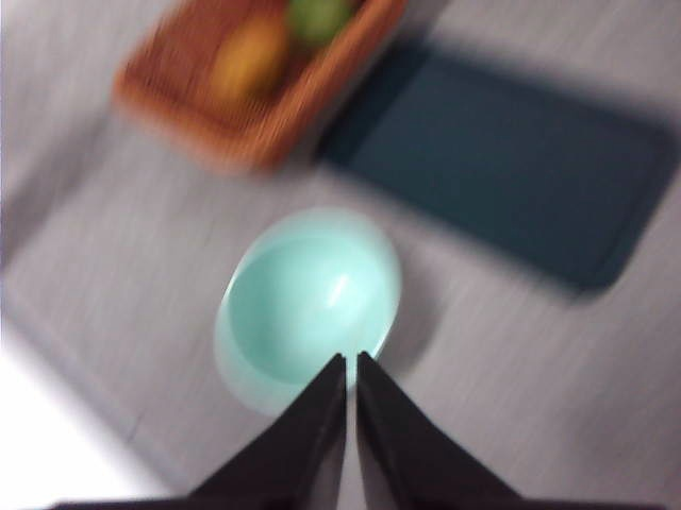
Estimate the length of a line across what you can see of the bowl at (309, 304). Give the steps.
Physical size ≈ 16.2 cm
Edge pixels: (215, 355), (393, 251)
Size in the image = √((393 − 215)² + (355 − 251)²) = 206 px
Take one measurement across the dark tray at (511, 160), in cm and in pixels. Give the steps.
Physical size ≈ 27.2 cm
Edge pixels: (366, 78), (647, 222)
Size in the image = √((647 − 366)² + (222 − 78)²) = 316 px
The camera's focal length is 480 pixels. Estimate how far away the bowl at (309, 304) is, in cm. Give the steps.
Depth = focal length × physical size / size in the image = 480 × 16.2 / 206 = 37.7 cm
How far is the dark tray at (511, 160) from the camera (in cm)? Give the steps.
Depth = focal length × physical size / size in the image = 480 × 27.2 / 316 = 41.3 cm
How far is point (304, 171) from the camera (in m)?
0.437
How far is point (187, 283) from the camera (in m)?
0.411
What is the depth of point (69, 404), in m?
0.383
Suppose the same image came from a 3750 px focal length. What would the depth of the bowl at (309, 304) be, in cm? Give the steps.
Depth = focal length × physical size / size in the image = 3750 × 16.2 / 206 = 294.9 cm
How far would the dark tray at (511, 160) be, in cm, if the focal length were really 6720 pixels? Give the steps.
Depth = focal length × physical size / size in the image = 6720 × 27.2 / 316 = 578.4 cm
